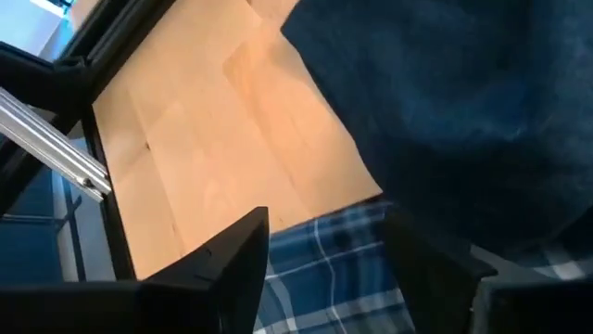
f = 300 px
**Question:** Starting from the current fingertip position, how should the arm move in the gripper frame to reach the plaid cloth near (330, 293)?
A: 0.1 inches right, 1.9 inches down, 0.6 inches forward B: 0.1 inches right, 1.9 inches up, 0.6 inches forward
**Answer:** A: 0.1 inches right, 1.9 inches down, 0.6 inches forward

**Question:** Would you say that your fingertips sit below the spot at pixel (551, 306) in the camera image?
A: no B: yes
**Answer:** A: no

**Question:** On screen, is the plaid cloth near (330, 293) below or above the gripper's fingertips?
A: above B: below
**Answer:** B: below

